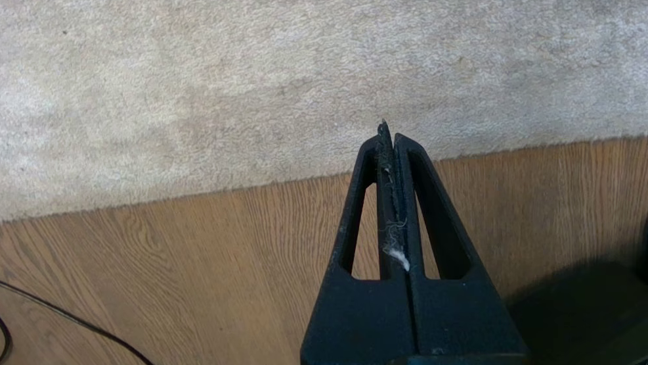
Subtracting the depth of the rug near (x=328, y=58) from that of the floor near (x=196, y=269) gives 172 mm.
